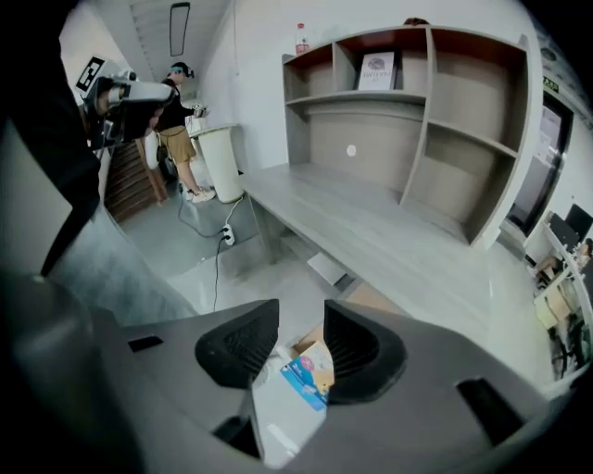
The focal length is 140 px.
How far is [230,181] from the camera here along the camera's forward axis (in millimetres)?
1273

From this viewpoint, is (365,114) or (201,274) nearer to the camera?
(365,114)

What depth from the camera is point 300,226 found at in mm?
337

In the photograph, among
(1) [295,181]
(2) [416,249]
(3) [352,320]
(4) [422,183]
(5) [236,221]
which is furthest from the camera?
(5) [236,221]

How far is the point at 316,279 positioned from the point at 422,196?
31.96 inches

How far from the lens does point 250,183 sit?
58.3 cm

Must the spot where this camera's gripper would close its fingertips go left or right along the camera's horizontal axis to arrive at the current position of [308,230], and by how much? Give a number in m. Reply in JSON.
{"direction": "right", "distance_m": 0.028}

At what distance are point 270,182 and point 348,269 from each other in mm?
485

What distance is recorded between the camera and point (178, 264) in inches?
30.98

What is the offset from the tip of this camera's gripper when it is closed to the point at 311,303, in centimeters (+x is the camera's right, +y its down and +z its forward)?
(8.9, 39.2, 74.7)

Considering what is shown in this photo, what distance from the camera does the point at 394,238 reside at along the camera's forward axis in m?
0.289

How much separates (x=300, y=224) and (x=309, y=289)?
0.713 meters

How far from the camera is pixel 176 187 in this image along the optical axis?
7.053ft

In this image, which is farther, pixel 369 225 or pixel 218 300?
pixel 218 300

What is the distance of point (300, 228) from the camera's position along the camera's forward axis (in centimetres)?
33.2

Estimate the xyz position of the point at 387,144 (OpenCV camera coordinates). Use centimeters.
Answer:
(32.9, -33.5, 41.6)

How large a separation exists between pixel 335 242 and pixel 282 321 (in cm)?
72.7

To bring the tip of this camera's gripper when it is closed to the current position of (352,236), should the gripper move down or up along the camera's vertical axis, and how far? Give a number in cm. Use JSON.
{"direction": "up", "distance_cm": 4.9}

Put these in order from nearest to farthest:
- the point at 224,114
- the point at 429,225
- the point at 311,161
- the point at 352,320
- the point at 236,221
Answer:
the point at 352,320 → the point at 429,225 → the point at 311,161 → the point at 236,221 → the point at 224,114

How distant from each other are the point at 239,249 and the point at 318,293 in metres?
0.618

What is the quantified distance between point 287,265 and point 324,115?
99.8 cm

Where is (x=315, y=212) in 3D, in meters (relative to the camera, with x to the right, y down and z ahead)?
(0.045, -0.062, 0.380)

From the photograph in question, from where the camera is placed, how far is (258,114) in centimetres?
94.1

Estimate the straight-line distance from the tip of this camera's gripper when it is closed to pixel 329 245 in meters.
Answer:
0.194

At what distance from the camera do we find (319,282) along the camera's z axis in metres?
0.960

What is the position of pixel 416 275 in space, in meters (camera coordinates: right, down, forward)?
(0.223, 0.077, 0.214)

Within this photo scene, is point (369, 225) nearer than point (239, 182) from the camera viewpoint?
Yes
